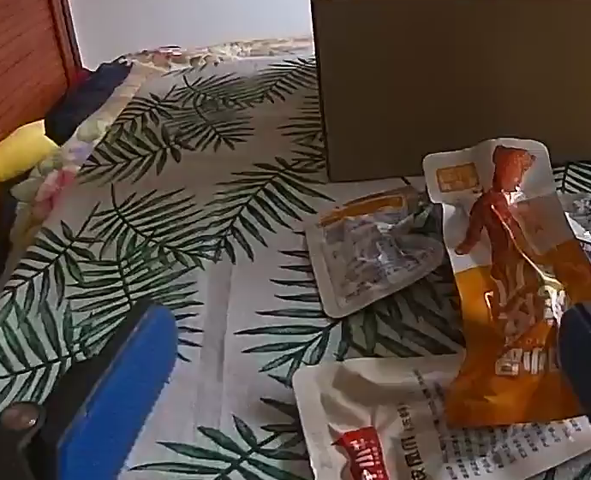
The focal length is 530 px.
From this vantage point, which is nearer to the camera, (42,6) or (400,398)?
(400,398)

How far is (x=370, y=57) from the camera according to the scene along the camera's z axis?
10.93 inches

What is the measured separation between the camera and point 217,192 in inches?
13.48

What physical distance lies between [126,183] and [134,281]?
10.8cm

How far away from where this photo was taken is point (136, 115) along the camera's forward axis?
45.4 cm

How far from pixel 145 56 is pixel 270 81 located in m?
0.985

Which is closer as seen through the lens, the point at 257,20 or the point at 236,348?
the point at 236,348

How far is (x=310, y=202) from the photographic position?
1.062 feet

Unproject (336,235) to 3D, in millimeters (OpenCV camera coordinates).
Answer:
(22, -2, 281)

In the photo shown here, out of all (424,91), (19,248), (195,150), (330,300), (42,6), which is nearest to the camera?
(330,300)

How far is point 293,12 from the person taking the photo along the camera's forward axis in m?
2.034

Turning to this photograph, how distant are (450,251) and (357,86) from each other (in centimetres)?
11.6

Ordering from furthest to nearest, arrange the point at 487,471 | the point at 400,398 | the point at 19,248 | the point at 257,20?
the point at 257,20 → the point at 19,248 → the point at 400,398 → the point at 487,471

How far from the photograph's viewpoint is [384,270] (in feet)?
0.819

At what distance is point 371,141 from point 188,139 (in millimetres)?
163

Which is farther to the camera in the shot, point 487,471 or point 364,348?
point 364,348

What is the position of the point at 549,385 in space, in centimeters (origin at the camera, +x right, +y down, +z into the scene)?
(8.8, 5.5, 16.9)

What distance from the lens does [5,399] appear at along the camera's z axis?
0.715ft

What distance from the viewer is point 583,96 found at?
11.20 inches

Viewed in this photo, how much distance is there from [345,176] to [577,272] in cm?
17.2

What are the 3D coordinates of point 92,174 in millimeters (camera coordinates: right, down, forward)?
(-156, -45, 378)

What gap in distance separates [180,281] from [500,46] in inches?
8.68

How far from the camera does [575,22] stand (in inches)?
9.94
